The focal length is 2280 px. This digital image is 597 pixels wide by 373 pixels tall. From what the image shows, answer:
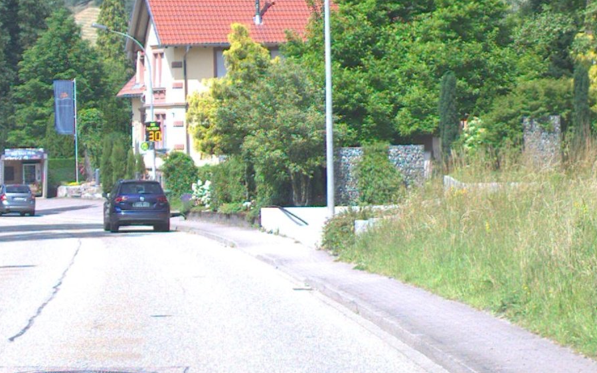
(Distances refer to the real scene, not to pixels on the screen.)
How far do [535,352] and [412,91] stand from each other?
2126 inches

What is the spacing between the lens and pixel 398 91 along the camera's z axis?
71561 mm

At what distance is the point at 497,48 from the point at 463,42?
3.73ft

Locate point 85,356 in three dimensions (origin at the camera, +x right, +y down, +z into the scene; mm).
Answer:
(-1820, 1440, 19419)

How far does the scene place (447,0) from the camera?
74.5 metres

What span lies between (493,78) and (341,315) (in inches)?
1869

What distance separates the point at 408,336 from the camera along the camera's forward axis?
21.9m

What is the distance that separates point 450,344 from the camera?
19304 mm

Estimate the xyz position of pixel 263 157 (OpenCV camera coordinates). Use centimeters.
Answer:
(-111, -91, 7252)

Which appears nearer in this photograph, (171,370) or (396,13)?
(171,370)

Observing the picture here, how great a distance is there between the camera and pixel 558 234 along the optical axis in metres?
22.9

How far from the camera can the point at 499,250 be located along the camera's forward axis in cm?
2609

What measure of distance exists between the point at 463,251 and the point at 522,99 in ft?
116

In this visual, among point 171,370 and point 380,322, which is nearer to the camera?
point 171,370

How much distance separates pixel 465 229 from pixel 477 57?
42372 millimetres

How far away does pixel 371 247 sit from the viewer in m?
40.0

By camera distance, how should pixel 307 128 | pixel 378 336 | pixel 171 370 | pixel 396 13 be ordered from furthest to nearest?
pixel 396 13, pixel 307 128, pixel 378 336, pixel 171 370

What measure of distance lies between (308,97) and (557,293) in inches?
1659

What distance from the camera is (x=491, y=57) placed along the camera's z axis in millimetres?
72198

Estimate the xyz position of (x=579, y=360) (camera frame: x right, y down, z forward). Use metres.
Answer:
(2.11, 1.30, 17.12)

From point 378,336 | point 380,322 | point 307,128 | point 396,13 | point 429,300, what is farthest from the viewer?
point 396,13

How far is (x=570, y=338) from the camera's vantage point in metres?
19.1
